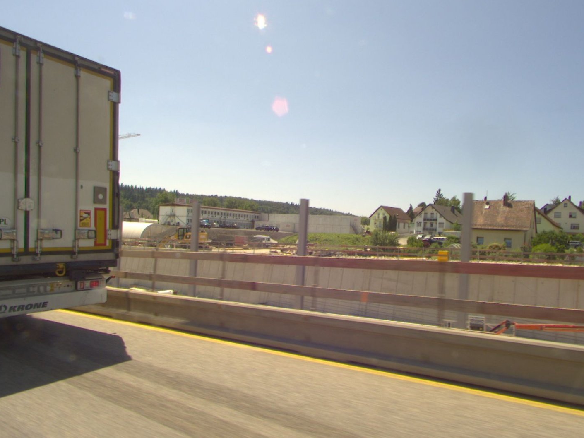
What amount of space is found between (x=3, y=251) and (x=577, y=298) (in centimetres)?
3099

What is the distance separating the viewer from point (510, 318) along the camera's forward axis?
91.3ft

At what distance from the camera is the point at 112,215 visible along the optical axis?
6.00 meters

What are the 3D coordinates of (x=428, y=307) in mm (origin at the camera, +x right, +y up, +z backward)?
(10616, -6585, -31100)

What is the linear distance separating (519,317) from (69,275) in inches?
1156

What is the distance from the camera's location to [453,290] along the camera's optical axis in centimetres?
3039

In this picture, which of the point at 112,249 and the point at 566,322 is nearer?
the point at 112,249

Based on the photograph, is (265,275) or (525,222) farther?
(525,222)

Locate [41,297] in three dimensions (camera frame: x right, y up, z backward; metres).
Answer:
(-3.22, -0.97, -5.30)

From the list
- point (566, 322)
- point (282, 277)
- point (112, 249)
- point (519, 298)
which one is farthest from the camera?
point (282, 277)

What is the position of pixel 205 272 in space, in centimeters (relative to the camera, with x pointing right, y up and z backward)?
(-954, -565, -4524)

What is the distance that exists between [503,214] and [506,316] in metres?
37.2

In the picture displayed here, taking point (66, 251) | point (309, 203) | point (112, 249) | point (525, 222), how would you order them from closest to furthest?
point (66, 251), point (112, 249), point (309, 203), point (525, 222)

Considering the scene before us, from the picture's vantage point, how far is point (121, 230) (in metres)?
6.09

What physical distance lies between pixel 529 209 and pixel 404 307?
38.0 meters

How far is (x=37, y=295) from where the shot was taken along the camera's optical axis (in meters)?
5.27

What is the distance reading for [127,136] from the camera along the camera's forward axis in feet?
20.5

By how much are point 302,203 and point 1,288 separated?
27.8ft

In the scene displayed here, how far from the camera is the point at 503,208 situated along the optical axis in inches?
2410

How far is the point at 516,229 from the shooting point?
57.0 meters

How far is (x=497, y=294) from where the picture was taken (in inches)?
1128

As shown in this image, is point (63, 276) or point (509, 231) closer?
point (63, 276)

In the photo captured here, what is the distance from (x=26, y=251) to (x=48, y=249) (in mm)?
256
